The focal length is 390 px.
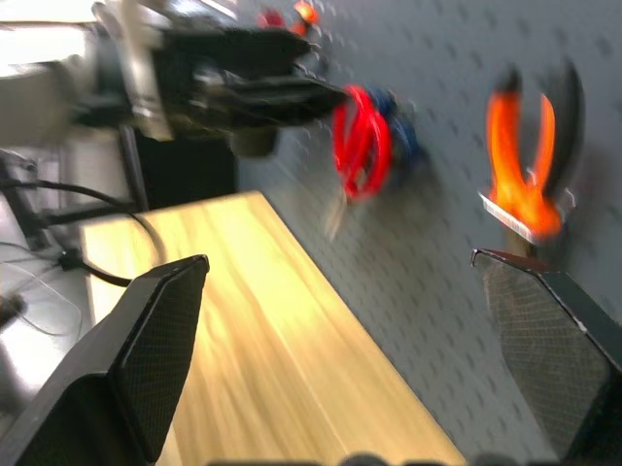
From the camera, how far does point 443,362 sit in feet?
1.14

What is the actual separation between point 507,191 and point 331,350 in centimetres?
29.1

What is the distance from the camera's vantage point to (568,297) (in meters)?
0.07

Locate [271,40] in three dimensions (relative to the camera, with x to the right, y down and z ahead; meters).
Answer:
(-0.022, -0.124, 0.247)

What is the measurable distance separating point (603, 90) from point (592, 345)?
17.5 cm

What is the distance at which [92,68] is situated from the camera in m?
0.20

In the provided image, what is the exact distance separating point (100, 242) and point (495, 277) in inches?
22.15

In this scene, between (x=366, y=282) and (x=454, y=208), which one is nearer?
(x=454, y=208)

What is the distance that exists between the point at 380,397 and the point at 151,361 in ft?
1.23

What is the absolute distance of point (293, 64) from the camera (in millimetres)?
263

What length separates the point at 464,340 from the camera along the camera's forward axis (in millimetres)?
315

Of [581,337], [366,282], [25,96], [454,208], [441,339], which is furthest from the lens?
[366,282]

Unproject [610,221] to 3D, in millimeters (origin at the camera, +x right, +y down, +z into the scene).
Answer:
(155, -4, 192)

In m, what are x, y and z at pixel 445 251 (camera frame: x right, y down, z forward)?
(0.111, 0.017, 0.305)

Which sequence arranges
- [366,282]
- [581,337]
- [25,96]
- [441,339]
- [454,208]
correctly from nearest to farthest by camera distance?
[581,337] < [25,96] < [454,208] < [441,339] < [366,282]

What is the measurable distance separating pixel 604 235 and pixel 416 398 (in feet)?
0.89

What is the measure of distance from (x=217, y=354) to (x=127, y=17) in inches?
13.22

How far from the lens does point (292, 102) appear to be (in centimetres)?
22.2

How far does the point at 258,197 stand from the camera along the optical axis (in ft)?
2.22

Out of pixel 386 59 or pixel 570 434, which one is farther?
pixel 386 59

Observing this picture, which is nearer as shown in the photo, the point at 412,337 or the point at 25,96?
the point at 25,96

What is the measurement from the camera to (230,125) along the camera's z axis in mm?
225

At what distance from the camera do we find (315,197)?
0.50m
